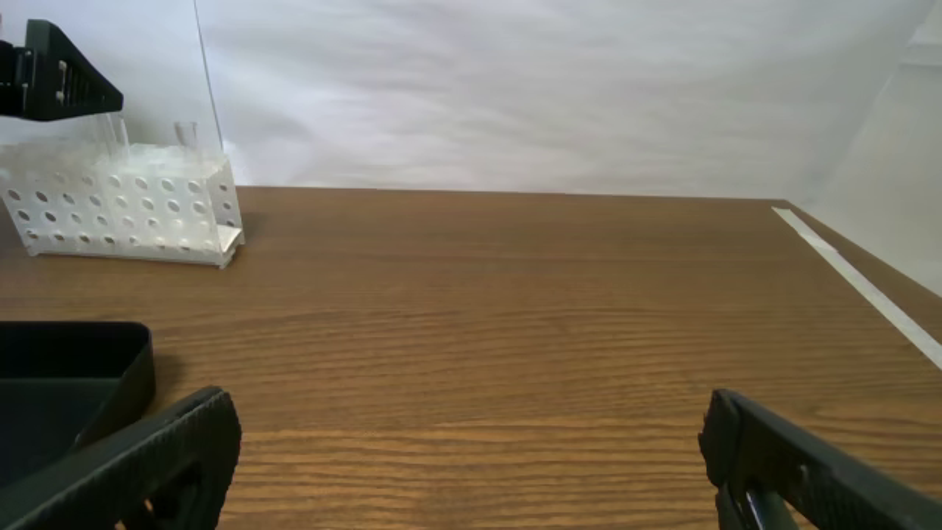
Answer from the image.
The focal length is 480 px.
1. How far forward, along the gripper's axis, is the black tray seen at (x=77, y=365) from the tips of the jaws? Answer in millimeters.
139 mm
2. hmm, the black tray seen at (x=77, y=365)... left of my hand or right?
left
